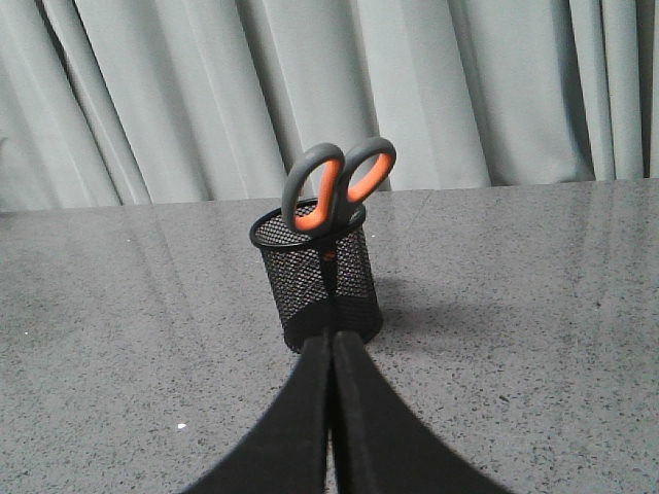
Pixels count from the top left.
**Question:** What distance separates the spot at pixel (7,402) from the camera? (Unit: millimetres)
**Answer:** 408 millimetres from the camera.

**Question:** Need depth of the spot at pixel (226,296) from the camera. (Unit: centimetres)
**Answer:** 49.8 centimetres from the camera.

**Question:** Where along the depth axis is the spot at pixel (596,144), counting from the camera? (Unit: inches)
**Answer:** It's roughly 22.8 inches from the lens.

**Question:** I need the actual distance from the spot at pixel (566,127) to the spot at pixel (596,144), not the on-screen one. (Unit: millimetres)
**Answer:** Roughly 41 millimetres.

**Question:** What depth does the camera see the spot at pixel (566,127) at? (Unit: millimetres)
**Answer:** It's about 601 millimetres away.

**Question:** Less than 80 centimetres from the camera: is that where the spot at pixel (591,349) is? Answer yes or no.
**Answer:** Yes.

